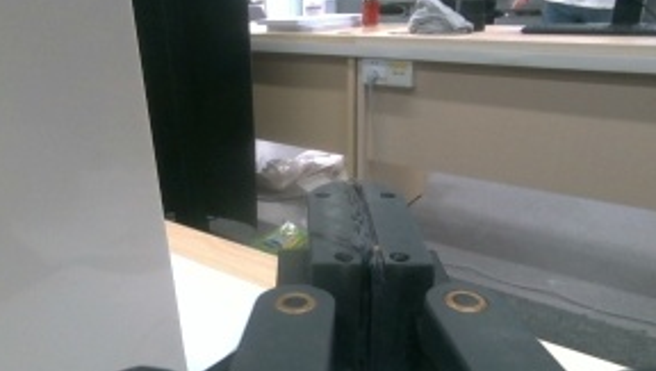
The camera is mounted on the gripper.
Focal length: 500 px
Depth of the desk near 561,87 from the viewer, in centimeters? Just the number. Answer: 129.1
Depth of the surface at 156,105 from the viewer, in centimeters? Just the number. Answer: 141.8
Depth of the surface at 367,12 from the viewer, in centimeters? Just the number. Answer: 189.7
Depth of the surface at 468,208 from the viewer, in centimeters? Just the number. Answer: 213.6
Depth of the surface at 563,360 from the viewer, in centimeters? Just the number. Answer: 34.6
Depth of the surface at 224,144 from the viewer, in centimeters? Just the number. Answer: 150.2
